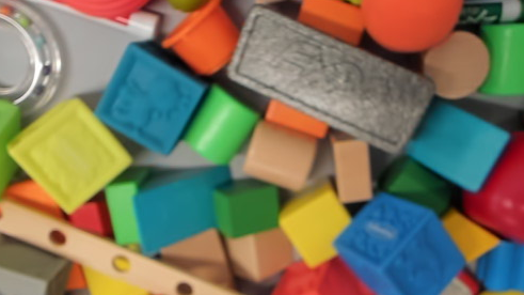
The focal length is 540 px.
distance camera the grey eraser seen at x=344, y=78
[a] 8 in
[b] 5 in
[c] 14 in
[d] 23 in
[c]
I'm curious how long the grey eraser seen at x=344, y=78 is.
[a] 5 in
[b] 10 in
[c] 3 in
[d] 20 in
[a]
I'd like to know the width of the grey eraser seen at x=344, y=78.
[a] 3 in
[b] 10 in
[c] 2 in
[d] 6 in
[c]
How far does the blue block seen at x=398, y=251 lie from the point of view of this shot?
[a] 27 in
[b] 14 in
[b]
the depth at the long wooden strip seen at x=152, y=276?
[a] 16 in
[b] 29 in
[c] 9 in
[a]
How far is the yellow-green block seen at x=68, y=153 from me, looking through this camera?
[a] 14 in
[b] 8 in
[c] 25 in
[a]
